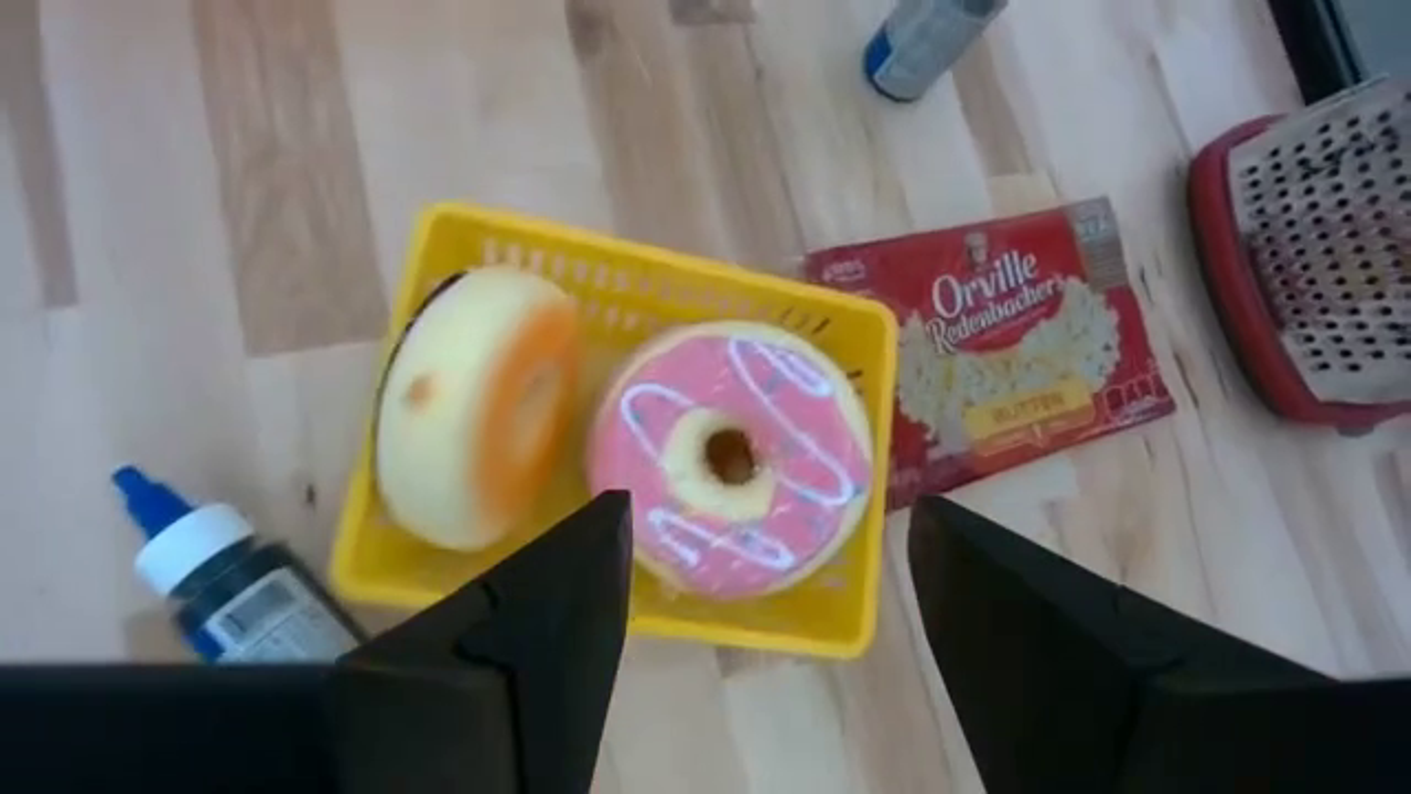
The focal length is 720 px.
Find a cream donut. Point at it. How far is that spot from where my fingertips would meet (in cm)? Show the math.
Where the fingertips would meet: pixel (775, 521), depth: about 10.9 cm
Cream donut: pixel (477, 406), depth: about 17.8 cm
Forward = object depth - fingertip depth = 17.8 - 10.9 = 6.9 cm
Right of the fingertips: about -6.8 cm
Down from the fingertips: about -1.7 cm
Total distance = sqrt(forward^2 + right^2 + down^2) = sqrt(6.9^2 + (-6.8)^2 + (-1.7)^2) = 9.8 cm
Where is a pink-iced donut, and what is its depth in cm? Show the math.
Location: (728, 459)
Opposite edges: (633, 358), (830, 554)
Span in the image = sqrt((830 - 633)^2 + (554 - 358)^2) = 278 px
Actual span: about 8.0 cm
Distance = focal length * actual span / span in the image = 720 * 8.0 / 278 = 20.7 cm
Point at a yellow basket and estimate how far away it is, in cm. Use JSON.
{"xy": [660, 270], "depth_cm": 22.4}
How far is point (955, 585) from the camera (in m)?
0.09
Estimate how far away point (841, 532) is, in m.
0.20
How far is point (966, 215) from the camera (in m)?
0.33
